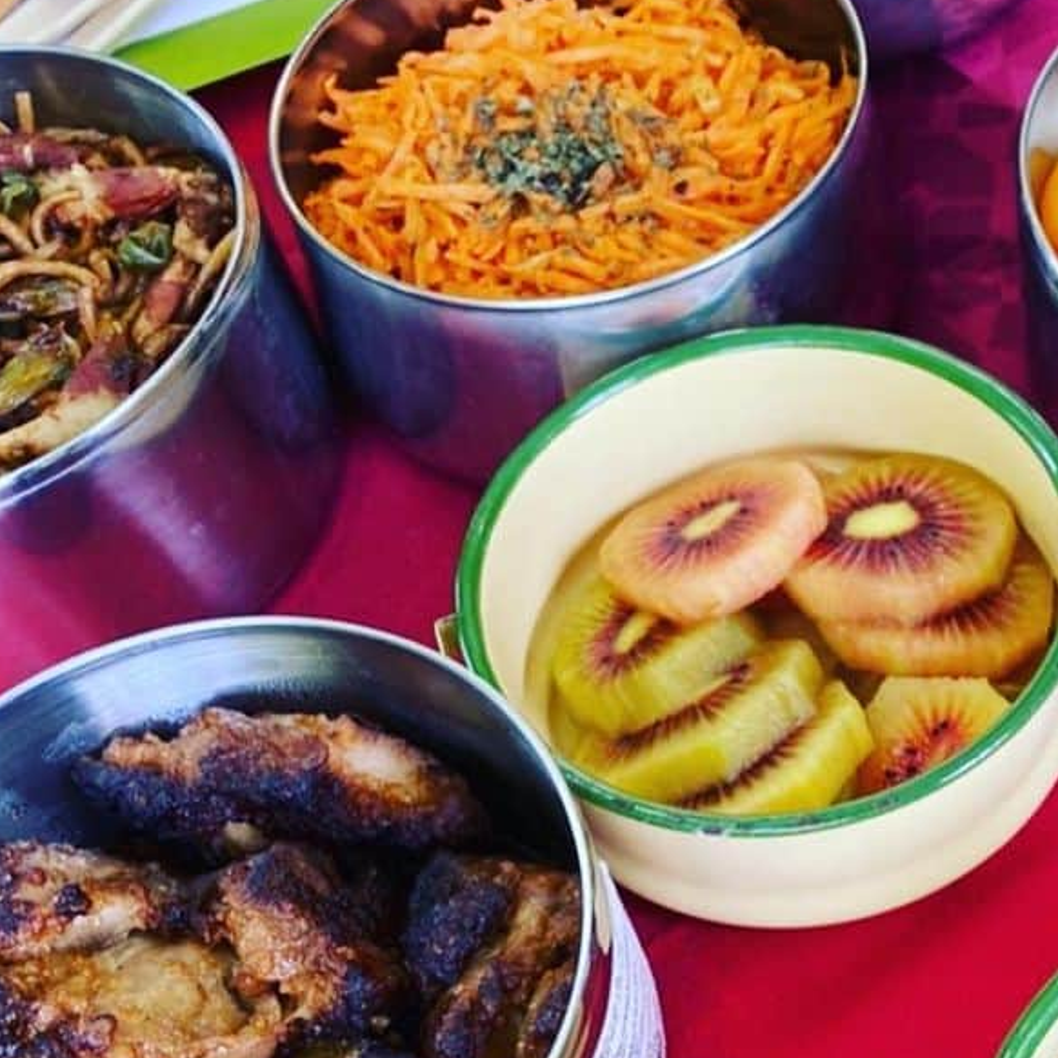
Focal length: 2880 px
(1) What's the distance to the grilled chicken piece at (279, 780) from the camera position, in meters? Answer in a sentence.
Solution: Relative to the camera, the grilled chicken piece at (279, 780) sits at a depth of 0.533 meters.
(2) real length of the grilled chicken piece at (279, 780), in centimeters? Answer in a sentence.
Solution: Based on the photo, the length of the grilled chicken piece at (279, 780) is estimated at 7.5 centimeters.
